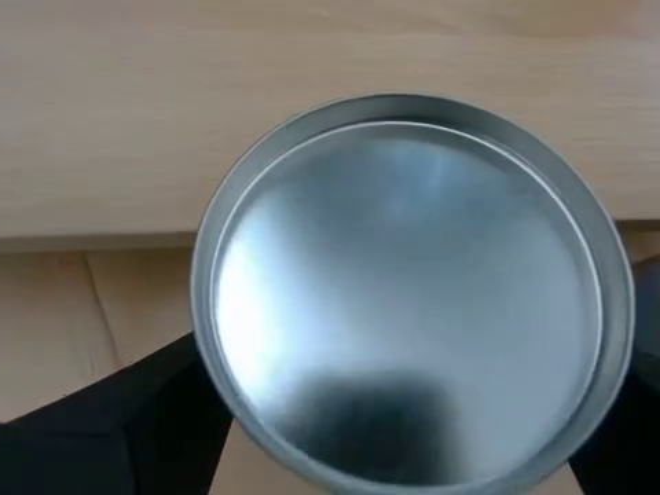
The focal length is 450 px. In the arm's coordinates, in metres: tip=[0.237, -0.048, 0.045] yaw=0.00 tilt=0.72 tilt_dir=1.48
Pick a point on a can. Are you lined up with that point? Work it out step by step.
Can: pixel (411, 286)
Spot straight below the gripper: (392, 326)
Gap right in the image ≈ -0.002 m
Gap up in the image ≈ 0.000 m
Image right, in the arm's axes = (cos(yaw), sin(yaw)) = (cos(0.00), sin(0.00)) = (1.000, 0.000)
Image up, in the arm's axes = (-sin(yaw), cos(yaw)) = (0.000, 1.000)
Move = gap right × image right + gap up × image up = -0.002 × (1.000, 0.000) + 0.000 × (0.000, 1.000) = (-0.002, 0.000) m
Target = tip + move = (0.237, -0.048) + (-0.002, 0.000) = (0.235, -0.048) m
Length of the move = √((-0.002)² + 0.000²) = 0.002 m
Lined up (within 0.02 m)? 0.002 < 0.02, so yes
